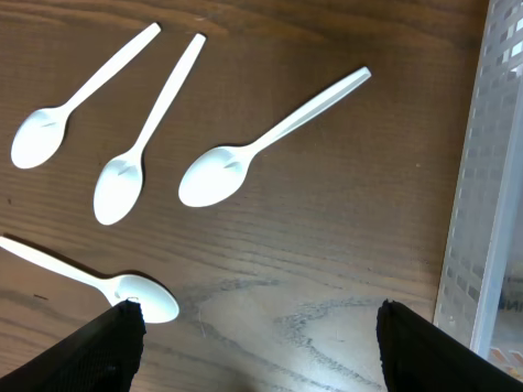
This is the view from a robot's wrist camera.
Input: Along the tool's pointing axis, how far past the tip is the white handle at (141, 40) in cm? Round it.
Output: That'd be 23 cm.
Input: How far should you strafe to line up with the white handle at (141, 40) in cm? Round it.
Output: It's 9 cm left.
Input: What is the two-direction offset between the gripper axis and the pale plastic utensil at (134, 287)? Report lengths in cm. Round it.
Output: Go 10 cm left and 12 cm down.
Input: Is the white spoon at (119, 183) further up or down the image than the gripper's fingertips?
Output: The white spoon at (119, 183) is further up in the image.
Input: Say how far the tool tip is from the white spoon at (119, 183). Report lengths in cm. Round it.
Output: Around 22 cm, I'd say.
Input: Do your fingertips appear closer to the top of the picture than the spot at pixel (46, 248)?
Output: No.
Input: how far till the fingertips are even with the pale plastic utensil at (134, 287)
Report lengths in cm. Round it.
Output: Looks like 16 cm.
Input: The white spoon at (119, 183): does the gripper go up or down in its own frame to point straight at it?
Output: Go down.
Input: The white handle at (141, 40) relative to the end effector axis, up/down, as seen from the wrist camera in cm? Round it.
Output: You need 6 cm up.
